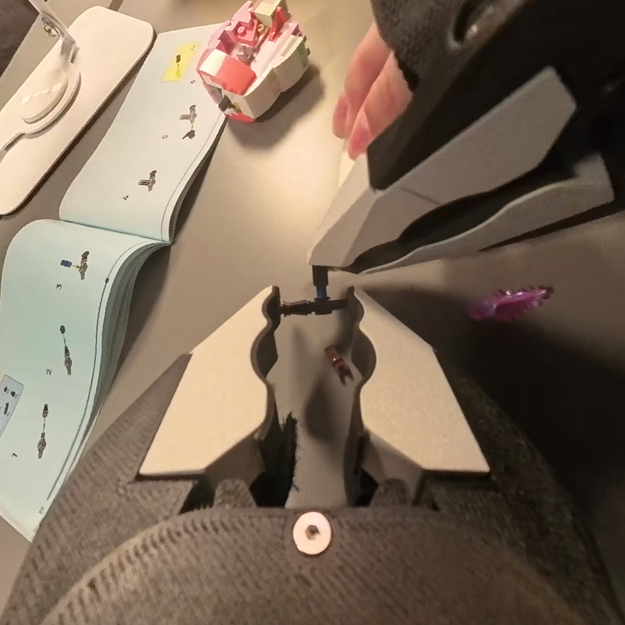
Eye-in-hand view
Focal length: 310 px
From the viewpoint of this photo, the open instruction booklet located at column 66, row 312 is 19.8 cm away.
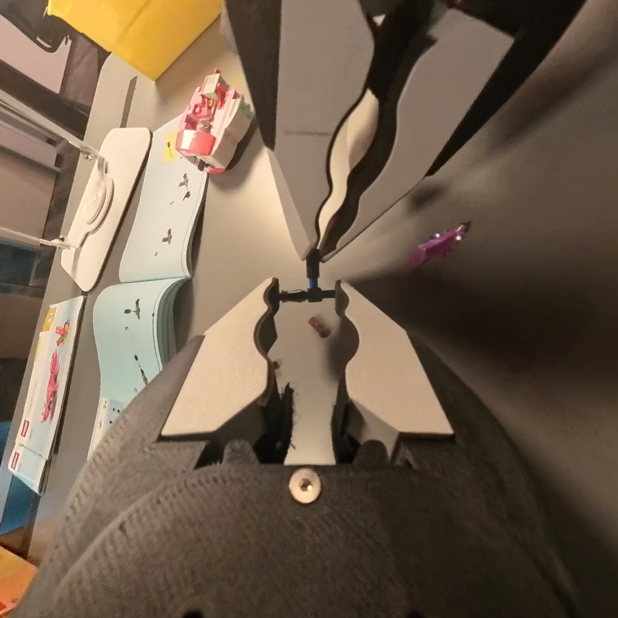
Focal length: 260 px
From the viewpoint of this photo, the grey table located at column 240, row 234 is 20.9 cm away.
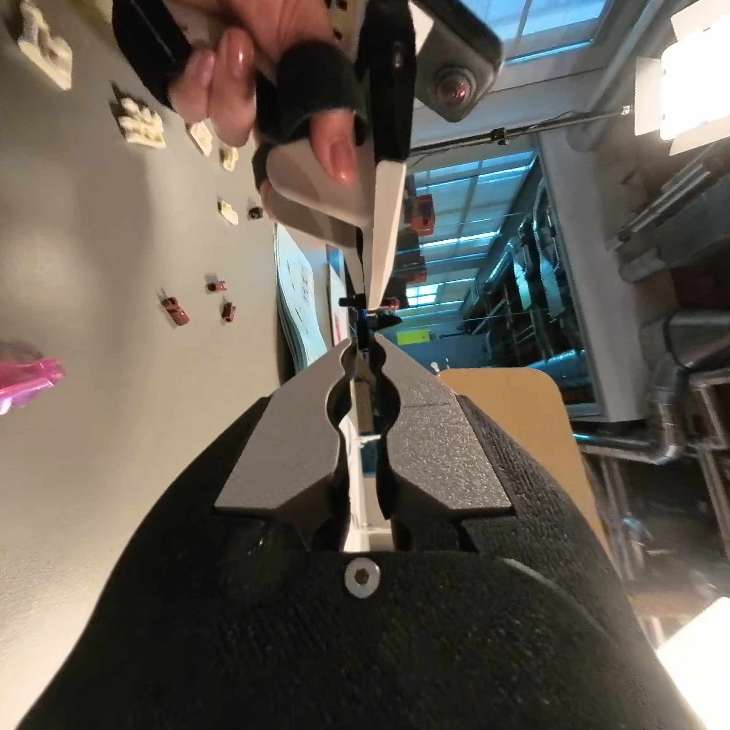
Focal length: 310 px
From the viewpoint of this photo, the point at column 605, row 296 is 269.7 cm away.
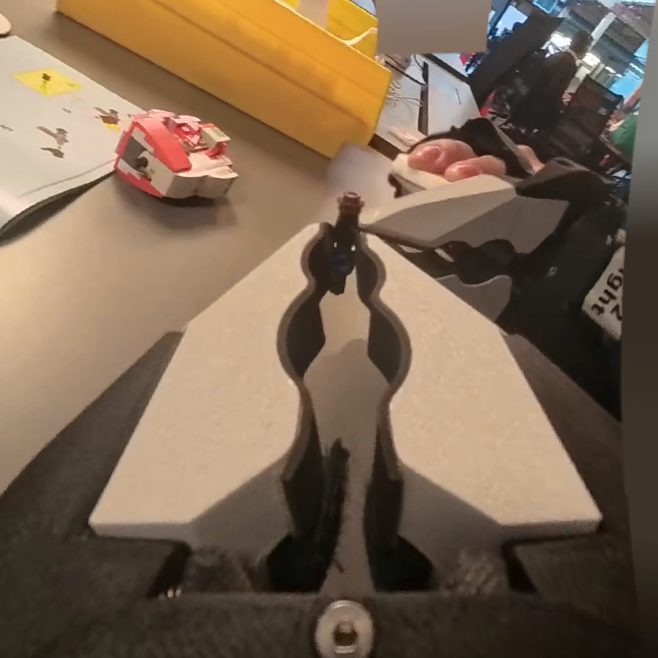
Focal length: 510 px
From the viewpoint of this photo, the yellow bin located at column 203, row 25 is 41.3 cm away.
